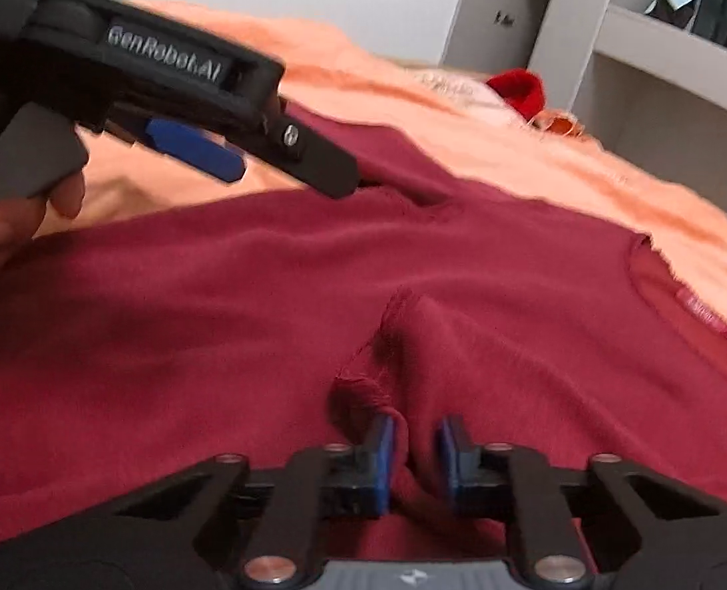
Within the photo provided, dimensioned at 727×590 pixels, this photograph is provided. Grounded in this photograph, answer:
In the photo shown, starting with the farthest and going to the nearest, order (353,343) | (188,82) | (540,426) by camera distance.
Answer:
(353,343)
(540,426)
(188,82)

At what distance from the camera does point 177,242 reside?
22.1cm

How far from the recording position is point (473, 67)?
6.770 feet

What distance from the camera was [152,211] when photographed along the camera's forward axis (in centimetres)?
24.9

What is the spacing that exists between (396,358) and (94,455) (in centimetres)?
11.9

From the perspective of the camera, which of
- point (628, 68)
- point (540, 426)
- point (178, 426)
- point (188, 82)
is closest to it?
point (188, 82)

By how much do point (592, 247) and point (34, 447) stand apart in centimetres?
37.0

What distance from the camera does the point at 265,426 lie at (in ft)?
0.519

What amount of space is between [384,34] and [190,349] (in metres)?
1.939

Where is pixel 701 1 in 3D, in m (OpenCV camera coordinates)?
(1.502, -1.390, 1.584)

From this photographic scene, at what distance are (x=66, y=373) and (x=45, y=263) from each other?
0.066m

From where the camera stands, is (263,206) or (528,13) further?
(528,13)

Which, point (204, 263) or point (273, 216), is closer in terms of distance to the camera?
point (204, 263)

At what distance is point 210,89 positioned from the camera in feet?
0.418

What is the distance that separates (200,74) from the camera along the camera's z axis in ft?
0.414

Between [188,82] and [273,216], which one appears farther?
[273,216]

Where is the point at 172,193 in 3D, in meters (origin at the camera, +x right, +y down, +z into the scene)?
(-0.111, -0.058, 0.268)

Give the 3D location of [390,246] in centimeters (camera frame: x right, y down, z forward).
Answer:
(1.5, -2.8, 28.1)

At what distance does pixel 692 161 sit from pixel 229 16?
2000 millimetres

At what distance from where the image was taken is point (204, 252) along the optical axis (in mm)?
219

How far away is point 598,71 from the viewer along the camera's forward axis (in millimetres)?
1703

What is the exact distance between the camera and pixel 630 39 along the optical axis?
1.492 metres

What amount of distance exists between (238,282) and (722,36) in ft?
8.538
